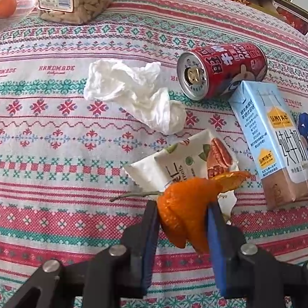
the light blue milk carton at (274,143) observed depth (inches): 6.3
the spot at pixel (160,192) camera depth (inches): 5.8
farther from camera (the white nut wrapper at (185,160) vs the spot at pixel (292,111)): spot at pixel (292,111)
